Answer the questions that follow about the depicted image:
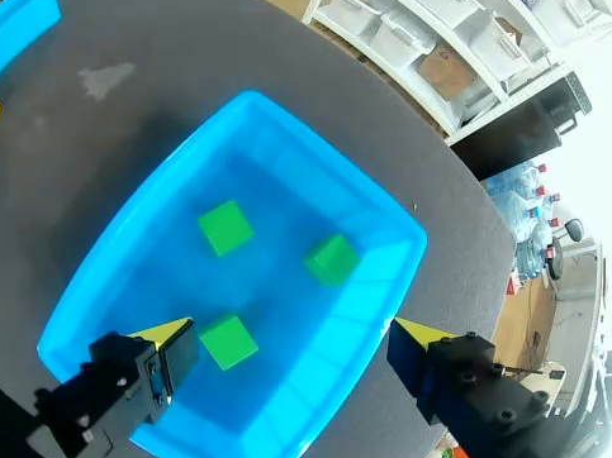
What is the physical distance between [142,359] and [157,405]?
0.062 feet

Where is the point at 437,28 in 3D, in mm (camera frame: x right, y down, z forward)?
(589, -897, 834)

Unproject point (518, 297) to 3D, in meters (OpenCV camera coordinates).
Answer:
(1.570, 0.507, 1.466)

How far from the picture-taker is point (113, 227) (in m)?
0.12

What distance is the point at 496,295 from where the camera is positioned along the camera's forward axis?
11.66 inches

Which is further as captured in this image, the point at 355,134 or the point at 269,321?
the point at 355,134

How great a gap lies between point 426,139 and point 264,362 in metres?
0.31

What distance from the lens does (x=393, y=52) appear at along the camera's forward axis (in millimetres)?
1150

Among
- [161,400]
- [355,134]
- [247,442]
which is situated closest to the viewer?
[161,400]

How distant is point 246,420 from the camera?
0.17 metres

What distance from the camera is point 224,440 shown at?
14.9 centimetres

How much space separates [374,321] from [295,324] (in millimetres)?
69

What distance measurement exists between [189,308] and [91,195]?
131mm

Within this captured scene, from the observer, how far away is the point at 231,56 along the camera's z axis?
0.24m

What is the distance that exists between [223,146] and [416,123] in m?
0.24

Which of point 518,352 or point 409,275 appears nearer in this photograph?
point 409,275

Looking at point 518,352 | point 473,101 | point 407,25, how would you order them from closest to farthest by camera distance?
point 407,25 < point 473,101 < point 518,352

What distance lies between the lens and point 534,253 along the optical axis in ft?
3.37

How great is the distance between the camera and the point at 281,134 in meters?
0.17

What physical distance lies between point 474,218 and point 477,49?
1.15 m

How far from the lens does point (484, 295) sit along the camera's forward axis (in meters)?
0.29

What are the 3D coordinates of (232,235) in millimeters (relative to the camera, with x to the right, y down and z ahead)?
(-49, 5, 174)

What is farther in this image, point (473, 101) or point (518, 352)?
point (518, 352)
